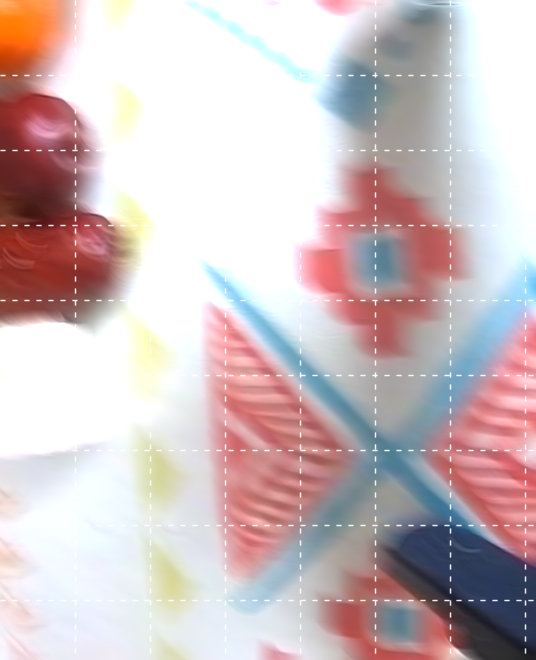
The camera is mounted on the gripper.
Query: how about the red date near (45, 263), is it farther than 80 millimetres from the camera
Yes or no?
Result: yes
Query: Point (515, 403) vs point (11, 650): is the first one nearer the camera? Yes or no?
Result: yes
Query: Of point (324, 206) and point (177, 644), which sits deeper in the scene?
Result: point (177, 644)
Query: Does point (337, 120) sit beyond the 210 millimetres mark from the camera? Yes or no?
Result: no
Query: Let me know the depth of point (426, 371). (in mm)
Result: 119 millimetres
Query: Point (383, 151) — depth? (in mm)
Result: 119 millimetres
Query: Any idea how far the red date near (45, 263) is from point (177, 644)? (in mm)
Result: 108 millimetres
